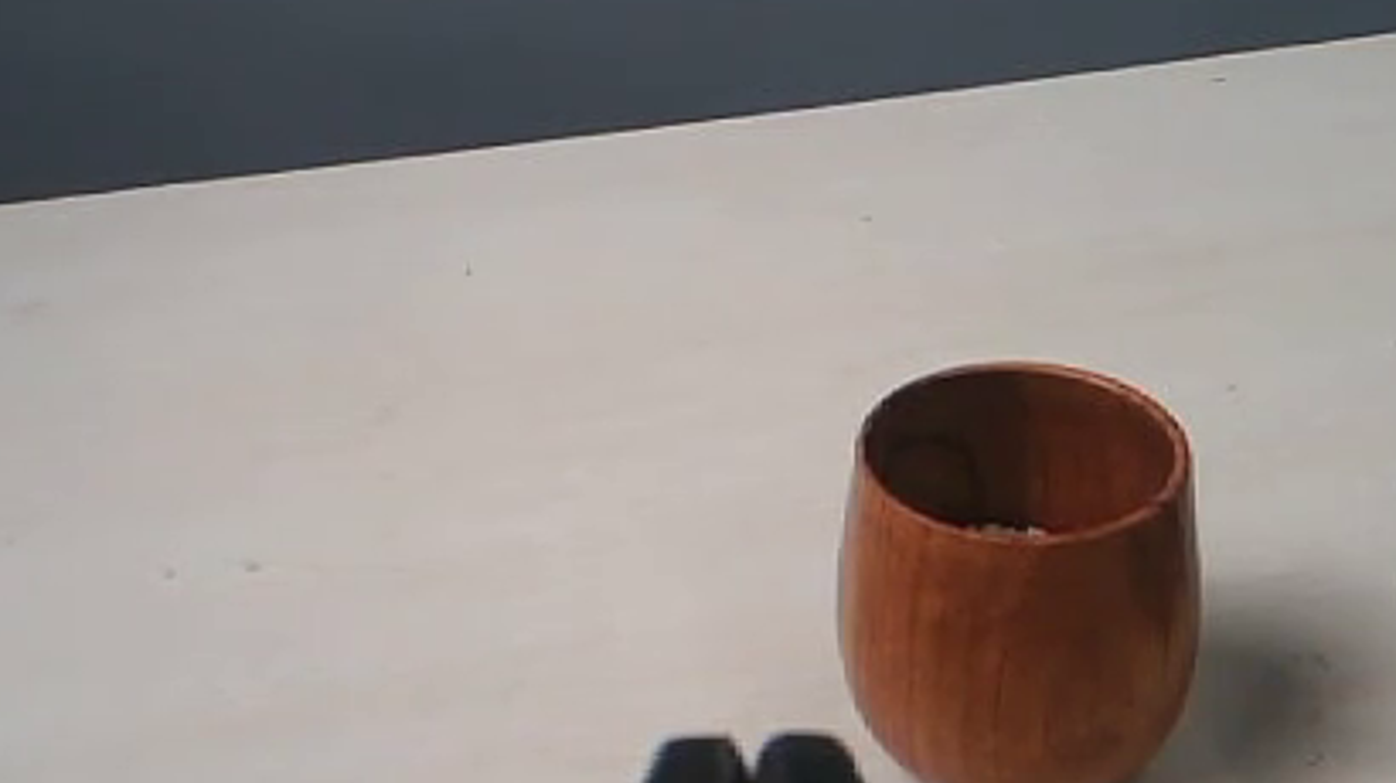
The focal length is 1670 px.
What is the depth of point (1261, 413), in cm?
49.4
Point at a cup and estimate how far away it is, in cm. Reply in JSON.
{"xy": [995, 553], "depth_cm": 31.3}
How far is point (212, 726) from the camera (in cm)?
40.3
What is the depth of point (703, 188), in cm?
65.4
